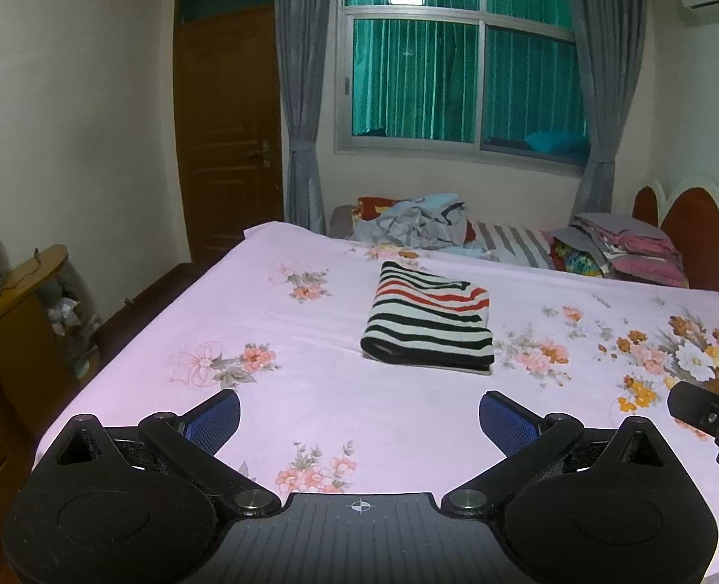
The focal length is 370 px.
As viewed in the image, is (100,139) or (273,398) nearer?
(273,398)

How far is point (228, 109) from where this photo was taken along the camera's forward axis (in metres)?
2.081

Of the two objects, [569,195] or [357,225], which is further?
[569,195]

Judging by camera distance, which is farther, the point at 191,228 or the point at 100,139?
the point at 191,228

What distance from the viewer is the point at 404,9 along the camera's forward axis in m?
1.713

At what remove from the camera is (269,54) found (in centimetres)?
188.5

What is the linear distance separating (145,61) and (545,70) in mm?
2612

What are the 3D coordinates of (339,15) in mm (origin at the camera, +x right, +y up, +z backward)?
(-132, 1706, -1770)

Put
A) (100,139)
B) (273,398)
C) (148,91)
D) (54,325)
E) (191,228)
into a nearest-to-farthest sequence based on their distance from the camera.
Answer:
(273,398)
(54,325)
(100,139)
(148,91)
(191,228)

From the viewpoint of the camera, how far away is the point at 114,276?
1945 millimetres

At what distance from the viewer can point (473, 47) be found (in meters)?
1.784

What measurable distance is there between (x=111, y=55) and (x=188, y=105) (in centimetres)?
71.5

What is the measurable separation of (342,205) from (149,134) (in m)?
1.470

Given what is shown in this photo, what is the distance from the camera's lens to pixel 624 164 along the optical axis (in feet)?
5.864

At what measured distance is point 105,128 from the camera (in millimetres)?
1647

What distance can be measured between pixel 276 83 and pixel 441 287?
1.908 metres

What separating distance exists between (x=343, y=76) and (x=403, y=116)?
459 millimetres

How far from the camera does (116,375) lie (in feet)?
1.615

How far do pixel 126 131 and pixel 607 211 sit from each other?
314.1cm

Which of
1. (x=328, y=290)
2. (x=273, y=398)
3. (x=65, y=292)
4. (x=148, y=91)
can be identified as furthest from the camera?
(x=148, y=91)

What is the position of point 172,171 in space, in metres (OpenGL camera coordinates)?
(-1.376, 0.902, -2.331)

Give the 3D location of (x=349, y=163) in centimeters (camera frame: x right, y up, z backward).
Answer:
(-6.1, 79.9, -217.7)

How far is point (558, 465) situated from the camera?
7.3 cm
